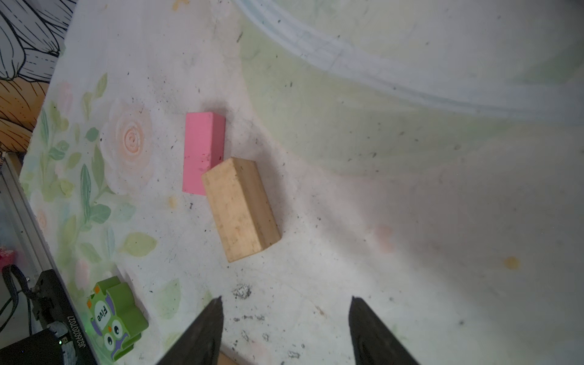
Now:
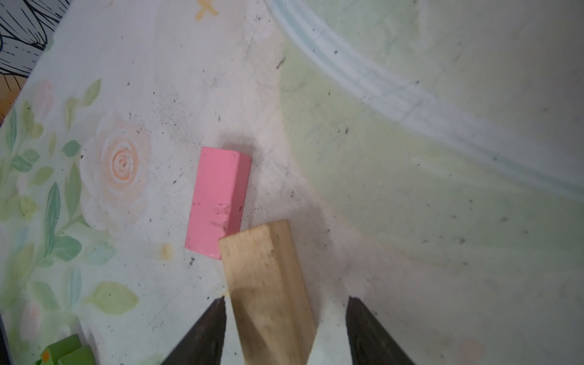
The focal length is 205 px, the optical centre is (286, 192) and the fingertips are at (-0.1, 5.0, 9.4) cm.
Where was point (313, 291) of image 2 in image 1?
[277, 211]
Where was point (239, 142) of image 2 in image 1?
[215, 107]
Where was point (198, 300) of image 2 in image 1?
[199, 234]
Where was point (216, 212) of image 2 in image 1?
[201, 161]
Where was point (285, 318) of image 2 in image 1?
[247, 219]
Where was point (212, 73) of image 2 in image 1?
[190, 54]
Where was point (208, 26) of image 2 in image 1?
[183, 15]
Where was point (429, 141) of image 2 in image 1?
[349, 82]
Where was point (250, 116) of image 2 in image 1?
[221, 84]
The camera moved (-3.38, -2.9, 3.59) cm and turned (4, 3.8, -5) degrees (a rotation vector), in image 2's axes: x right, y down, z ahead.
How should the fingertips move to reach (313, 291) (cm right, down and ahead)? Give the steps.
Match in image 1: (277, 211)
Lens distortion: small
With the camera's turn undone = (277, 211) rotated by (-4, -3.8, 5) degrees = (261, 224)
Shift in y = 224 - 291 = -67 px
Pixels from centre = 224 - 192 = 32 px
Depth = (focal length * move down - pixels from centre * move ahead) / shift = (205 * (-2.9) - 32 * 3.59) / (-67) = (-594.5 - 114.88) / (-67) = -709.38 / (-67) = 10.6 cm
Right of the camera: about 1.4 cm
Down from the camera: about 4.8 cm
From the fingertips = (right, down, depth) - fingertips = (1.4, 4.8, 10.6) - (-0.1, 5.0, 9.4) = (1.5, -0.2, 1.2) cm
Would closing now pinch that exact spot? maybe
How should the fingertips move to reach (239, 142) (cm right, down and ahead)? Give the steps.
Match in image 1: (215, 107)
Lens distortion: small
With the camera's turn undone = (215, 107) rotated by (-4, -3.8, 5) degrees = (209, 115)
Shift in x = 209 - 239 = -30 px
Pixels from centre = 209 - 286 = -77 px
Depth = (focal length * move right - pixels from centre * move ahead) / shift = (205 * (-3.38) - (-77) * 3.59) / (-30) = (-692.9 - (-276.43)) / (-30) = -416.47 / (-30) = 13.9 cm
Right of the camera: about -3.2 cm
Down from the camera: about -3.2 cm
From the fingertips = (right, down, depth) - fingertips = (-3.2, -3.2, 13.9) - (-0.1, 5.0, 9.4) = (-3.1, -8.2, 4.5) cm
Would closing now pinch that exact spot? no
